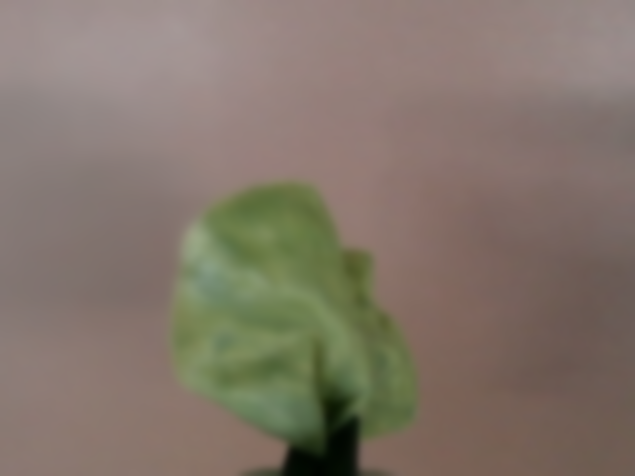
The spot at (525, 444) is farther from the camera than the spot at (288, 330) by 9 inches.
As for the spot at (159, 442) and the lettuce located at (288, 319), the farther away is the spot at (159, 442).
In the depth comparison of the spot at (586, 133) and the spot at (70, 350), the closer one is the spot at (586, 133).
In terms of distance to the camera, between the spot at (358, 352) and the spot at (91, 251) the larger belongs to the spot at (91, 251).
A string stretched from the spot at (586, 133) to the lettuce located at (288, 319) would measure 10 inches.
